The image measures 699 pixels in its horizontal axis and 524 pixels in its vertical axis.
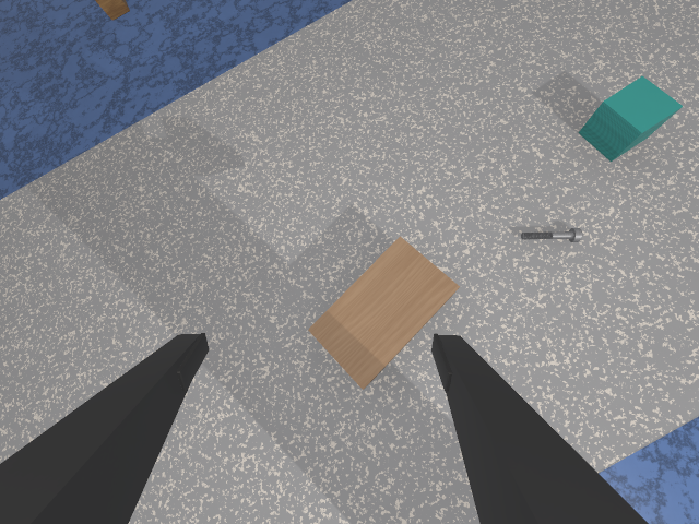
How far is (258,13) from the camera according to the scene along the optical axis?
1.28 meters

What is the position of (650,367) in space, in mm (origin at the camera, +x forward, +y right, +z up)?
(229, 216, -76)

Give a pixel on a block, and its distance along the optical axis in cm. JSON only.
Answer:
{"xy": [382, 311], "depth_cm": 22.7}

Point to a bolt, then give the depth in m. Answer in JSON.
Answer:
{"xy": [569, 235], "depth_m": 0.254}

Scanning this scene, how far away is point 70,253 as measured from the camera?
33.7cm

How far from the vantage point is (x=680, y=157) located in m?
0.27

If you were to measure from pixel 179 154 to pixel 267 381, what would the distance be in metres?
0.26

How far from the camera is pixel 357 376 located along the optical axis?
8.58 inches

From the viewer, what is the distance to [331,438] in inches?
9.79

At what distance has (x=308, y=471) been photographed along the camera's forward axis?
0.803 feet

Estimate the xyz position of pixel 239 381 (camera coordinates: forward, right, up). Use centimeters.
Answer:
(27.2, -9.4, -10.2)

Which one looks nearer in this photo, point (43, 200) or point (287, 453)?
point (287, 453)

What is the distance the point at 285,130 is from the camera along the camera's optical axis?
0.34m

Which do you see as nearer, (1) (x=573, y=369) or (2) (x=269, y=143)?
(1) (x=573, y=369)

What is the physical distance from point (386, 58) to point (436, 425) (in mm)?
358

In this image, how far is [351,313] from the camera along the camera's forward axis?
0.756ft

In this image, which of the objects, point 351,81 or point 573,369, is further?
point 351,81

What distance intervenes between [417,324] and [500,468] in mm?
158

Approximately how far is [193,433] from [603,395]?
31.7cm
